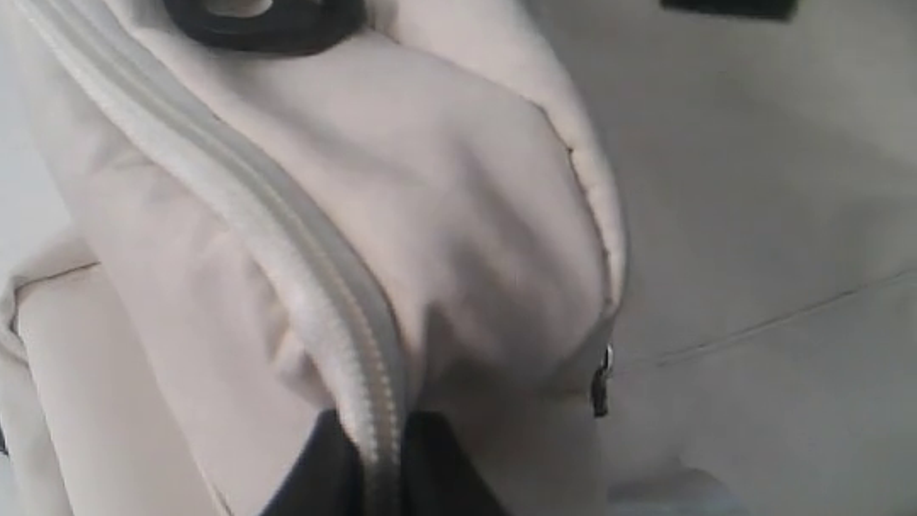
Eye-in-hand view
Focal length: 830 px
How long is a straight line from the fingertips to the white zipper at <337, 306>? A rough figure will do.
My estimate: 3 centimeters.

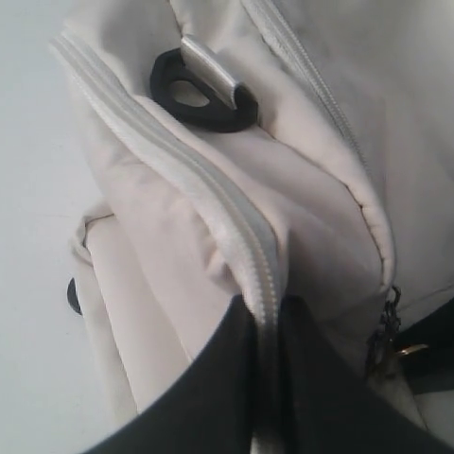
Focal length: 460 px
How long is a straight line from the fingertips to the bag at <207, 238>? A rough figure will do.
My estimate: 3 centimeters.

